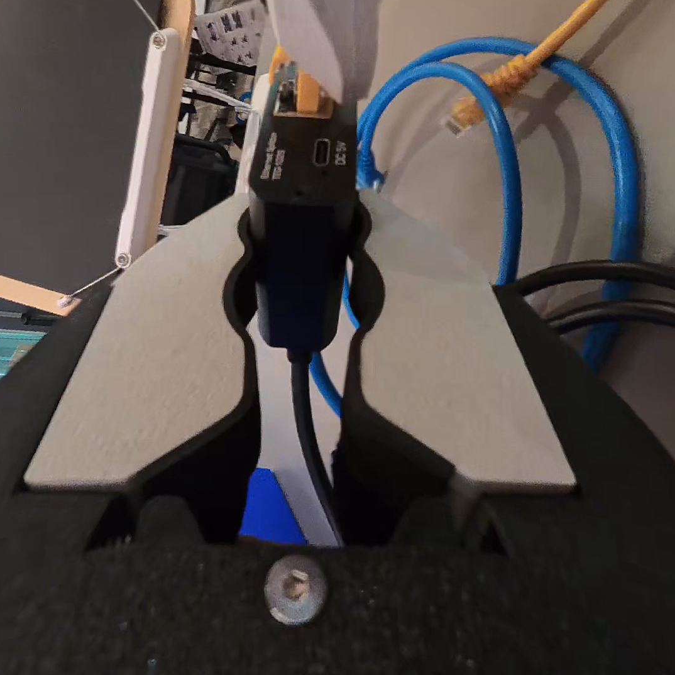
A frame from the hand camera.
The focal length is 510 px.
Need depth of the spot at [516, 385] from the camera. I'd say 3.1 inches.
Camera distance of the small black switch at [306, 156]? Approximately 3.8 inches.
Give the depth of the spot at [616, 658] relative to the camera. 2.1 inches, roughly.
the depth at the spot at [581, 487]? Around 2.7 inches.
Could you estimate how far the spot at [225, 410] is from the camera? Approximately 2.9 inches.
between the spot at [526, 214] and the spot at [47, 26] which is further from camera The spot at [47, 26] is more distant.
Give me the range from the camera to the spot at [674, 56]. It's roughly 5.5 inches from the lens.
